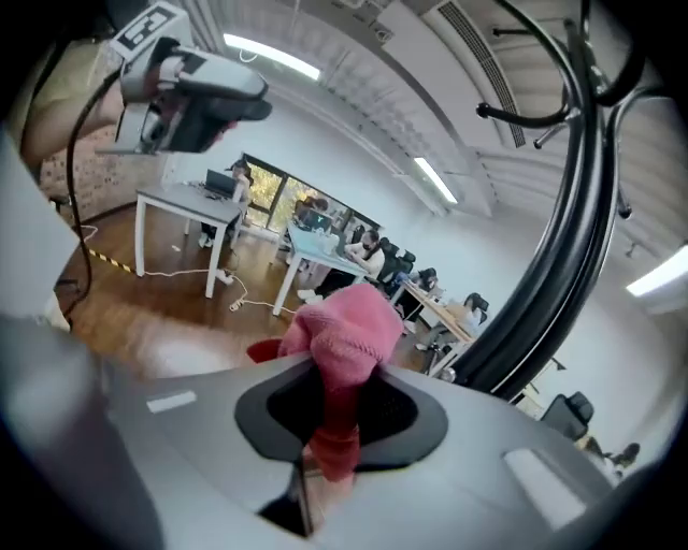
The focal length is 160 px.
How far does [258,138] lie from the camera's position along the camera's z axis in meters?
2.12

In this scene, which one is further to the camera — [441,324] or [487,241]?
[487,241]

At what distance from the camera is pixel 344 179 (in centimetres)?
301.9

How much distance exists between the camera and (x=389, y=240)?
4.16 metres

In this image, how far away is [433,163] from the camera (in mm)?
2604

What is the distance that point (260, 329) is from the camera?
4.136 ft

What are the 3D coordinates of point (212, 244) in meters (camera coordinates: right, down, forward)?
(-1.733, -0.338, 1.745)

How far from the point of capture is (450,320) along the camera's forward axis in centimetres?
168.1

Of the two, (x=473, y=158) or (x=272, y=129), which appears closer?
(x=473, y=158)

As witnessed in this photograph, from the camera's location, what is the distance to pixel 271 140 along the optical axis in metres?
2.21

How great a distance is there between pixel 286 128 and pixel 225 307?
295.8 centimetres

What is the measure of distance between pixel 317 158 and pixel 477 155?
2653 mm

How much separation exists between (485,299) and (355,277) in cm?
232.3

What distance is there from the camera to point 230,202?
1.42 metres

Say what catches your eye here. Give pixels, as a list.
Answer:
- cloth [342,336]
- pole [544,284]

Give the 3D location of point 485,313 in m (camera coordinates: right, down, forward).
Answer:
(2.292, 0.703, 2.121)

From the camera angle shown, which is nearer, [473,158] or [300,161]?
[473,158]

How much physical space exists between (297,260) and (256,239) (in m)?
2.00
